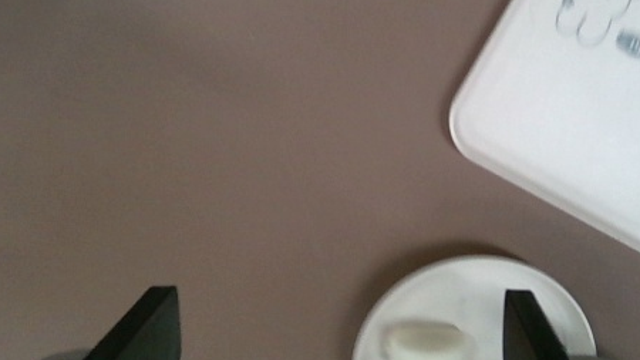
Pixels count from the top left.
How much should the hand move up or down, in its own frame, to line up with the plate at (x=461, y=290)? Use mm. 111 millimeters down
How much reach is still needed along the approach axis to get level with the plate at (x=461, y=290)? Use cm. 28.4 centimeters
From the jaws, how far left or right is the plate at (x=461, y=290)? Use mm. 81 millimeters right
